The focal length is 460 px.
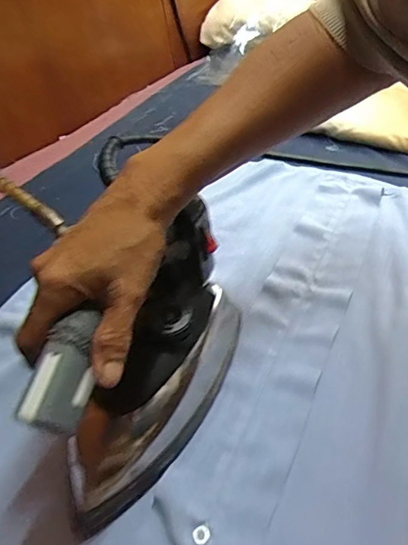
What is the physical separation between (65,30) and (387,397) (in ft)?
2.703

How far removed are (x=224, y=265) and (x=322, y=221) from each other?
0.124 m

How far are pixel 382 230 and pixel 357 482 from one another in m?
0.262

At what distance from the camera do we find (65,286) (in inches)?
10.75

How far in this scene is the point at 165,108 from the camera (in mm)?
769

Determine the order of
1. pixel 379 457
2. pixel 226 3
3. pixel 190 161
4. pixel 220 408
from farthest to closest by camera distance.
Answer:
pixel 226 3 → pixel 220 408 → pixel 379 457 → pixel 190 161

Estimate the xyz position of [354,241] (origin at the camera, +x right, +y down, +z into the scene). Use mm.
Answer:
(163, -36, 471)

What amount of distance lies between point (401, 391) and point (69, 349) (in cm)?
24.1

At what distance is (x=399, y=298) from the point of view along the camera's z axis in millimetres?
411

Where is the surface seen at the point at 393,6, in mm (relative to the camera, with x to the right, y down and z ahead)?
(113, -157, 245)

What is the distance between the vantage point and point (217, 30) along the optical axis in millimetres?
876

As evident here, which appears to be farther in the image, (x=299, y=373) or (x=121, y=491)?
(x=299, y=373)

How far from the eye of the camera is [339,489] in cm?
31.6

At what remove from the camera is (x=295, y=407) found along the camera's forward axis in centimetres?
35.7

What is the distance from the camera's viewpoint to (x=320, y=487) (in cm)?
31.9

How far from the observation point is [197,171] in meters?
0.291

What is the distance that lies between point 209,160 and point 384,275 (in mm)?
233

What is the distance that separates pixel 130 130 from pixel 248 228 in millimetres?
325

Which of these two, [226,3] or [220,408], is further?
[226,3]

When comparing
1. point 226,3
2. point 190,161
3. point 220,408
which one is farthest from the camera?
point 226,3

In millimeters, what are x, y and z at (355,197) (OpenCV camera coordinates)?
(182, -92, 520)

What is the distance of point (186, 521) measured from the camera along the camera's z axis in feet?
1.038
